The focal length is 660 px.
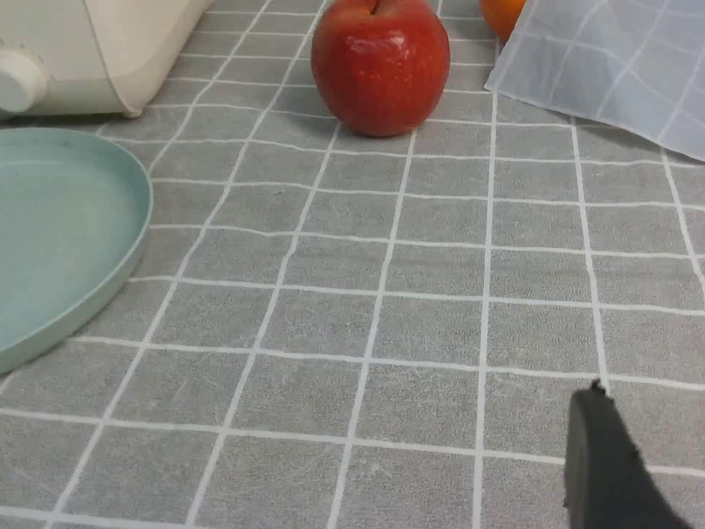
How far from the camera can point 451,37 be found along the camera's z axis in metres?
0.509

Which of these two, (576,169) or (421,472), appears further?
(576,169)

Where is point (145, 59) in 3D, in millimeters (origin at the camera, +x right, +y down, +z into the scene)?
(-122, -121, 409)

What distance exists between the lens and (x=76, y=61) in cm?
38.9

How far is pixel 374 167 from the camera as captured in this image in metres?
0.386

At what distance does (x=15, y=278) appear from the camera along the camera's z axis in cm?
33.3

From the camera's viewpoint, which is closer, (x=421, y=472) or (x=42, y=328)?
(x=421, y=472)

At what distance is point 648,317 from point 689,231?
0.225 ft

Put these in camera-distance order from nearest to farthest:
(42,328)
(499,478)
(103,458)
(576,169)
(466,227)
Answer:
1. (499,478)
2. (103,458)
3. (42,328)
4. (466,227)
5. (576,169)

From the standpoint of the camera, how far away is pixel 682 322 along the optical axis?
27.8 centimetres

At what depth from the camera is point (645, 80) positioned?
15.65 inches

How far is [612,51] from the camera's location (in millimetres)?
400

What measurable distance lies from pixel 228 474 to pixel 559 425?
124mm

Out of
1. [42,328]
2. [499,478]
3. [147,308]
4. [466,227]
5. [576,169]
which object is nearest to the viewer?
[499,478]

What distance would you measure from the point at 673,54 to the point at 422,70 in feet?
0.662

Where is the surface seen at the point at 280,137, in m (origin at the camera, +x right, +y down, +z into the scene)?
(-0.044, -0.078, 0.414)

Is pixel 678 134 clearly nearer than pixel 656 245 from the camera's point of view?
No

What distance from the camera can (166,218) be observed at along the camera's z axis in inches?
14.30

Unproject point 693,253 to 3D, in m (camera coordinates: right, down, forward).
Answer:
(0.164, -0.005, 0.310)

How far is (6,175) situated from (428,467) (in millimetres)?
299

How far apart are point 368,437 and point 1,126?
33.3 cm

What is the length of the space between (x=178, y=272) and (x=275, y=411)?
0.100 m

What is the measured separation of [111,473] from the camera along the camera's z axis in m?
0.250
